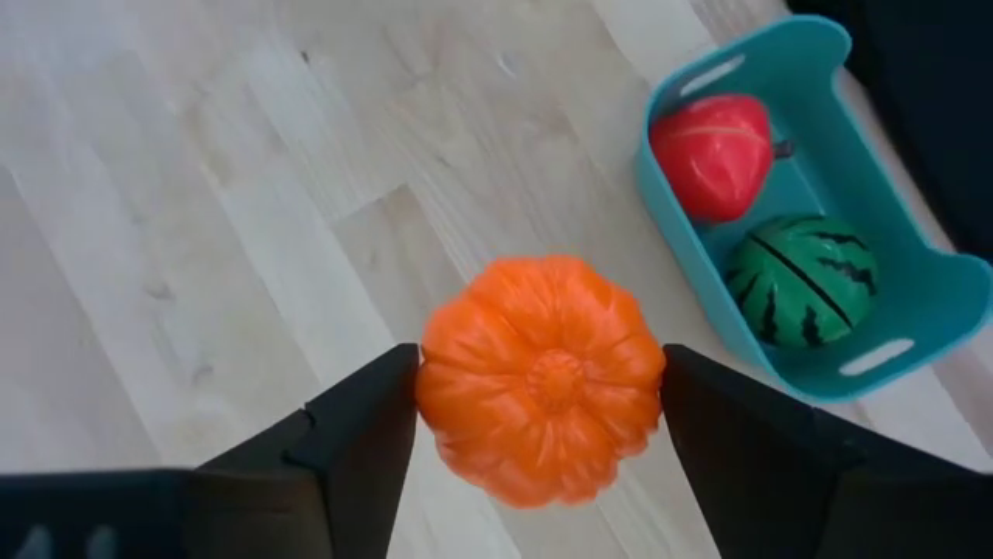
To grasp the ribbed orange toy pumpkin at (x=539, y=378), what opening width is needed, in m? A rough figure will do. The ribbed orange toy pumpkin at (x=539, y=378) is roughly 0.05 meters across.
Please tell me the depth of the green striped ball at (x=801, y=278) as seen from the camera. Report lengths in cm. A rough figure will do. Seen from the camera, the green striped ball at (x=801, y=278) lies at a depth of 21 centimeters.
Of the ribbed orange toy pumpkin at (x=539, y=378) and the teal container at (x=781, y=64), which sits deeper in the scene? Measured from the camera, the farther of the ribbed orange toy pumpkin at (x=539, y=378) and the teal container at (x=781, y=64) is the teal container.
